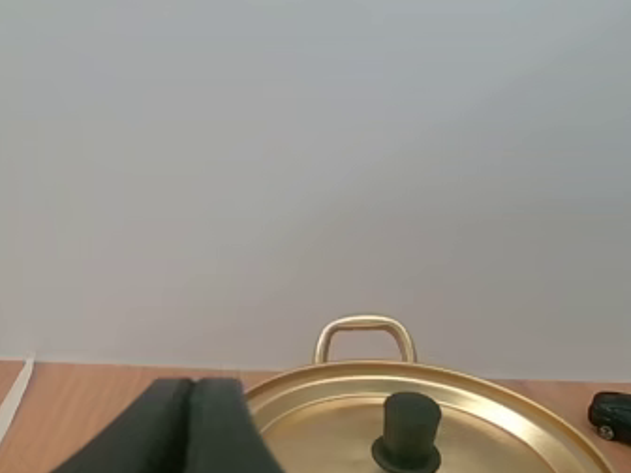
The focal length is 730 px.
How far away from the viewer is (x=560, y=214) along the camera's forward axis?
0.49 metres

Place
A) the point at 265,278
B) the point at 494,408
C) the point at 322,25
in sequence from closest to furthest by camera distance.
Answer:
the point at 494,408, the point at 322,25, the point at 265,278

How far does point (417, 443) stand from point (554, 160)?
0.25 meters

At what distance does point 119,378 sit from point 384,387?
207mm

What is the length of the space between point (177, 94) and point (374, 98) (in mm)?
122

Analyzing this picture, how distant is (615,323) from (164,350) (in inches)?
12.38

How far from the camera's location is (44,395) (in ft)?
1.52

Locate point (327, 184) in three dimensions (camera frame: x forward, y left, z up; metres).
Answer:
(0.472, -0.007, 0.033)

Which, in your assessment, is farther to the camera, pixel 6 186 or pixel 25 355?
pixel 25 355

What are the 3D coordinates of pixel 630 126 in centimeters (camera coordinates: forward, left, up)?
(47.0, -19.8, 7.0)

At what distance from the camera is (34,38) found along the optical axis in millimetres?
428

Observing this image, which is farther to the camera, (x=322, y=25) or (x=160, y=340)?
(x=160, y=340)

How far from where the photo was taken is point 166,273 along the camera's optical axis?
48.7 centimetres

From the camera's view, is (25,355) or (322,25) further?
(25,355)

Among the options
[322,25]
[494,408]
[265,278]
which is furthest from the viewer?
[265,278]

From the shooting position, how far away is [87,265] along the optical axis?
1.583 feet

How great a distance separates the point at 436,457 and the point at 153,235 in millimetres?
252

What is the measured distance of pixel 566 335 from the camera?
520mm

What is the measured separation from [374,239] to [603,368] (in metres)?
0.20

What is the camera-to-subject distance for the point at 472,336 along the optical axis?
51.7cm

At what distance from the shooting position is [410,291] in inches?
19.80

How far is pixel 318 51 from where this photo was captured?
44.1 cm

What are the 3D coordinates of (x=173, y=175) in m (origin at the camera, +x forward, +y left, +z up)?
(0.464, 0.091, 0.039)
